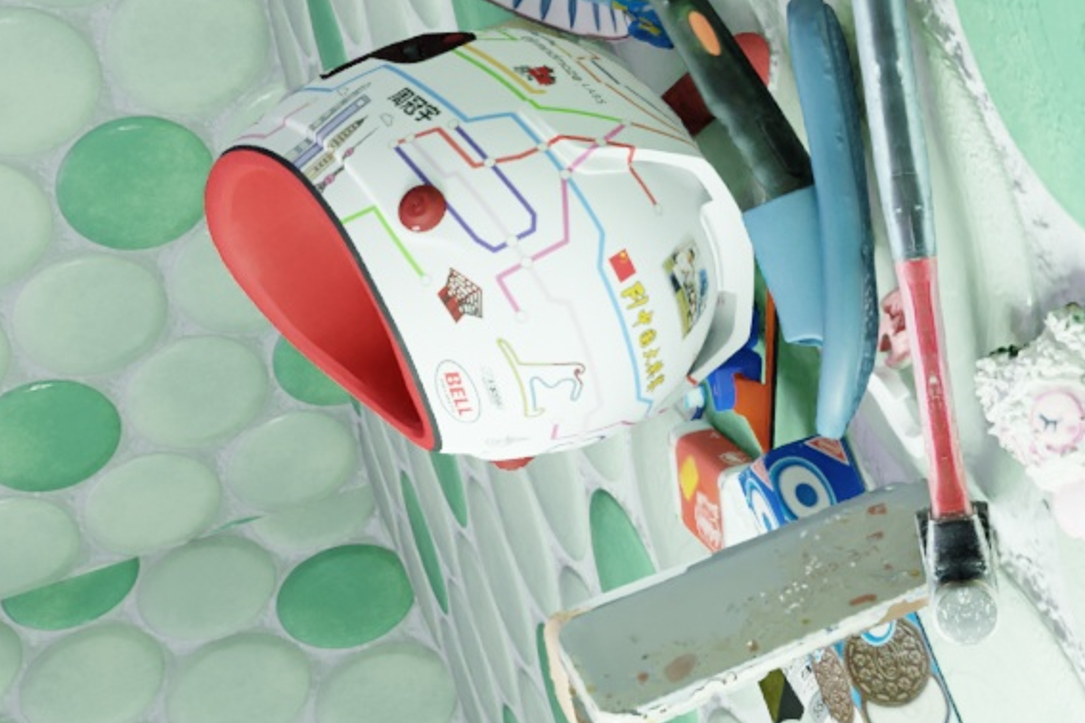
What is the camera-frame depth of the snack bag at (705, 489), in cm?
121.7
